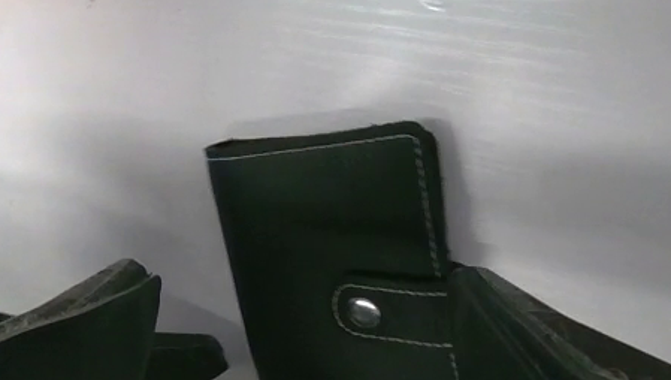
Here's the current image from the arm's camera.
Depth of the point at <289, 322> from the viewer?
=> Around 20.9 cm.
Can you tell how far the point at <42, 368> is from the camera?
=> About 8.5 cm.
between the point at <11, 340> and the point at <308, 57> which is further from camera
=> Probably the point at <308, 57>.
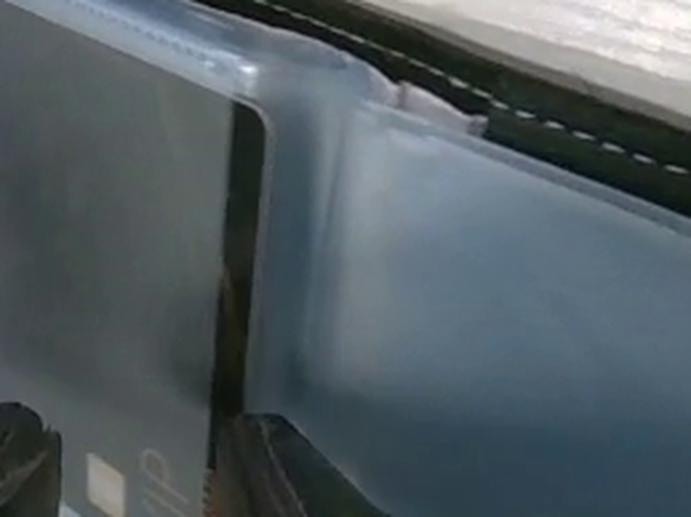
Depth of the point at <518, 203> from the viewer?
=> Around 11.9 cm.
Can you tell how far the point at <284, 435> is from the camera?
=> About 12.7 cm.
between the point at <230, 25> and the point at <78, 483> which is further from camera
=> Probably the point at <78, 483>.
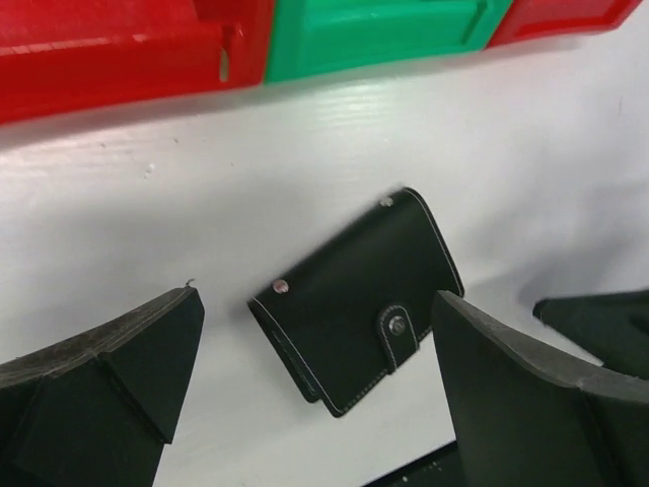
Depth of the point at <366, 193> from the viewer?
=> Around 23.5 cm.
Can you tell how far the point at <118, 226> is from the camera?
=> About 18.0 cm.
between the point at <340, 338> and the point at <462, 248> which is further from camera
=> Probably the point at <462, 248>.
